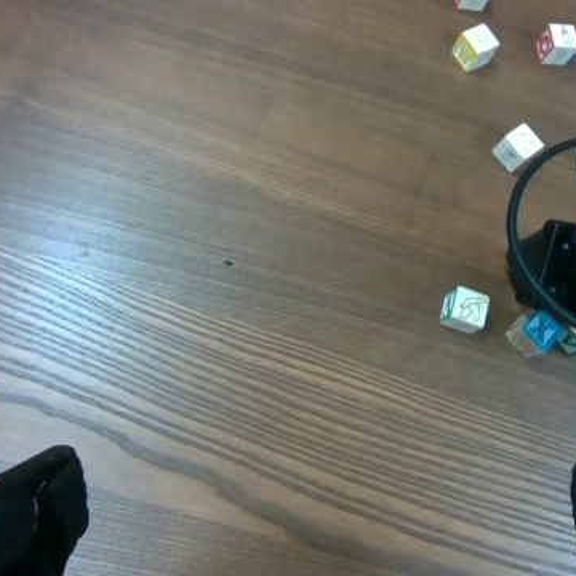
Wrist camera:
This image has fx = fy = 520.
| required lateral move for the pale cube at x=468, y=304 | right |
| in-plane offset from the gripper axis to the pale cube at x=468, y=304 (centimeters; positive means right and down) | (10.9, 13.4) |
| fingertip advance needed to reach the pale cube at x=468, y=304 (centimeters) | 32.0 |
